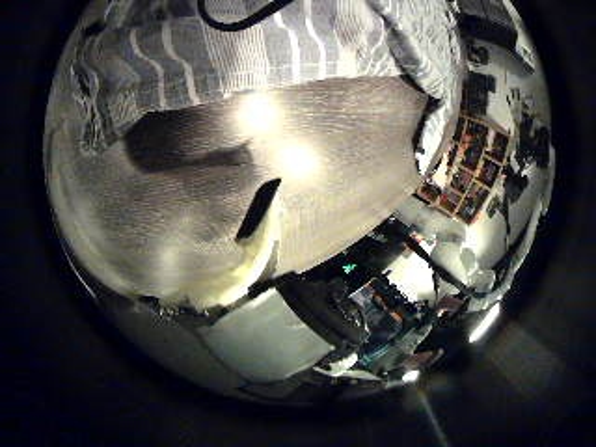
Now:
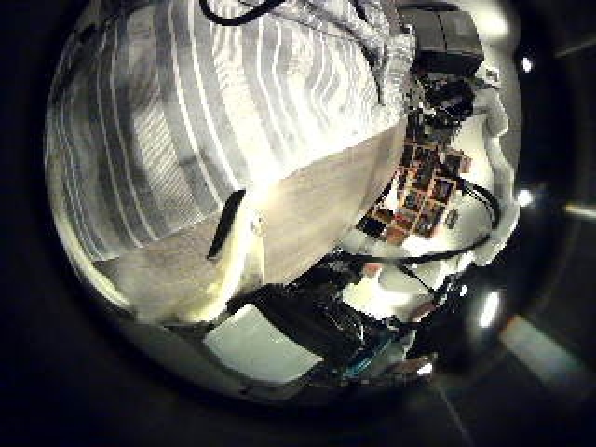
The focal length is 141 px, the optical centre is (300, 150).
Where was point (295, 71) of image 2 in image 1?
out of view
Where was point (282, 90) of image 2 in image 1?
out of view
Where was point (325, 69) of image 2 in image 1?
out of view
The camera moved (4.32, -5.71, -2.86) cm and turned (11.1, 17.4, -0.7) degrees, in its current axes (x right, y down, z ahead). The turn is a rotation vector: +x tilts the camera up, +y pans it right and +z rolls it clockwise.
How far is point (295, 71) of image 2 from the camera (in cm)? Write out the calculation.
Same point in image 1: out of view, so can't triangulate
Depth by eye ~ 11.5 cm
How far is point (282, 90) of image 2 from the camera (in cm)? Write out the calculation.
Same point in image 1: out of view, so can't triangulate
Depth by eye ~ 11.0 cm
